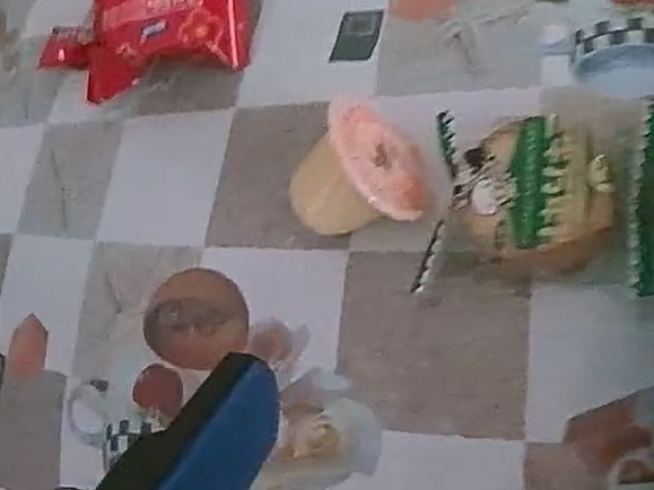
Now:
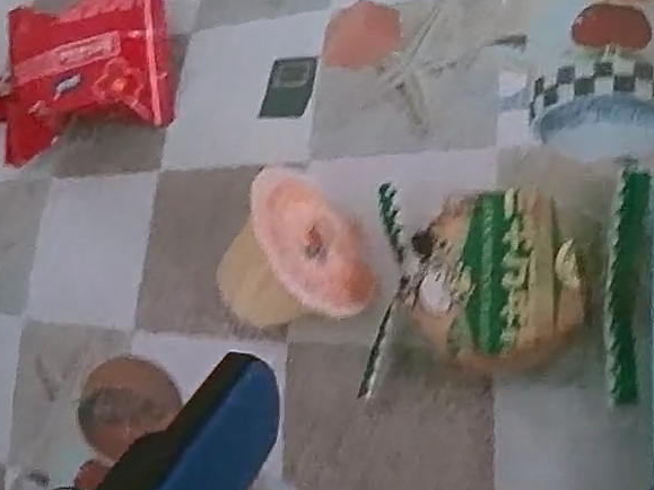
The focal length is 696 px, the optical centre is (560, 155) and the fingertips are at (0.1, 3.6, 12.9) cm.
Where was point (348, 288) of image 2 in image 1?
[408, 197]
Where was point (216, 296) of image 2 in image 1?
[286, 210]
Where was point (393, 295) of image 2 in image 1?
[447, 205]
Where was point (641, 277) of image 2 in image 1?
out of view
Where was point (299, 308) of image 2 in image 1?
[366, 211]
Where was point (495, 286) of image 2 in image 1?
[536, 192]
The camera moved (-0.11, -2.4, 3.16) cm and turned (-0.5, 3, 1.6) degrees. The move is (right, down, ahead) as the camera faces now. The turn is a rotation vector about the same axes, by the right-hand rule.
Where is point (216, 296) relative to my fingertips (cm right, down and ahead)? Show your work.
In image 1: (286, 210)
Lens distortion: too large to triangulate
Estimated depth ~ 20.5 cm
Right of the camera ~ -11.3 cm
Down from the camera ~ 4.6 cm
Offset = (right, down, depth) - fingertips = (-11.3, 4.6, 20.5) - (0.1, 3.6, 12.9) = (-11.4, 1.0, 7.6) cm
Between the fingers? no
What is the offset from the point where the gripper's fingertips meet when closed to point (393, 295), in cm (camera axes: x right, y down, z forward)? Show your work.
In image 1: (447, 205)
Lens distortion: small
Without the rotation = (447, 205) rotated by (0.5, -3, -1.6) degrees = (411, 203)
Shift in y = 203 - 295 = -92 px
Pixels from centre = 203 - 155 = 48 px
Depth = (focal length * move down - pixels from centre * move ahead) / shift = (696 * (-2.4) - 48 * 3.16) / (-92) = (-1670.4 - 151.68) / (-92) = -1822.08 / (-92) = 19.8 cm
Right of the camera ~ -4.9 cm
Down from the camera ~ 4.1 cm
Offset = (right, down, depth) - fingertips = (-4.9, 4.1, 19.8) - (0.1, 3.6, 12.9) = (-5.0, 0.5, 6.9) cm
Between the fingers? no
